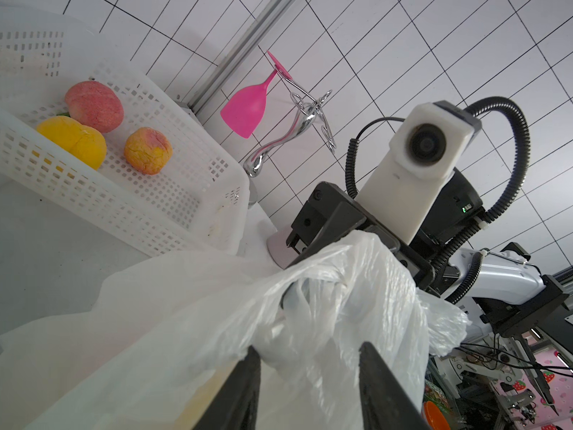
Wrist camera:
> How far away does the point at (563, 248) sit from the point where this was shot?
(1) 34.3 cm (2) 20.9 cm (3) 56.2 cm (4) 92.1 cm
3
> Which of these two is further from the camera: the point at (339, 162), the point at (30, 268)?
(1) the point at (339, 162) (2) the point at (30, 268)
1
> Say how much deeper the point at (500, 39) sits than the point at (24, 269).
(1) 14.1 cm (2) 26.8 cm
2
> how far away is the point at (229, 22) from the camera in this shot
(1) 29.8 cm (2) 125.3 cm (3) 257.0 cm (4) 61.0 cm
4
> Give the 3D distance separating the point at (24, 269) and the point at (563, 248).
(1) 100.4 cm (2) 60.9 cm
1
